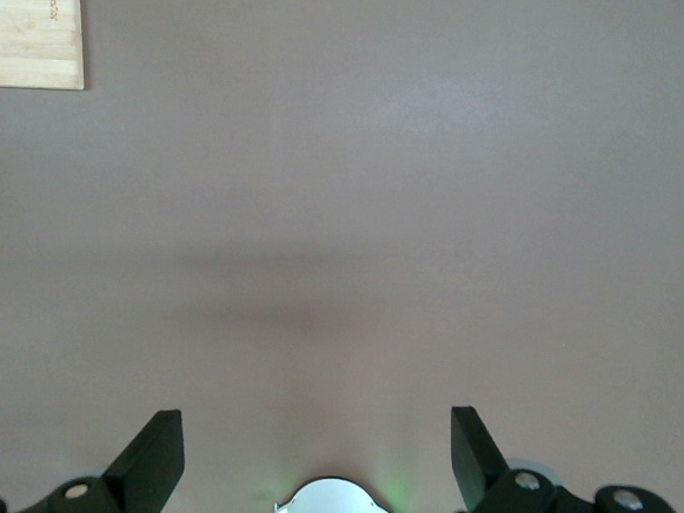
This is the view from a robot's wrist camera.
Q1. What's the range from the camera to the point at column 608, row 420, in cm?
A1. 68.2 cm

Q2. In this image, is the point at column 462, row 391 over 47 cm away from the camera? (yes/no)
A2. yes

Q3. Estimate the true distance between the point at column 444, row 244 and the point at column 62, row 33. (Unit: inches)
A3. 23.4 in

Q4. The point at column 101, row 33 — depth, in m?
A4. 0.608 m

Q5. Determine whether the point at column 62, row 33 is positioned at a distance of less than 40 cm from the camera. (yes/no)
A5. no

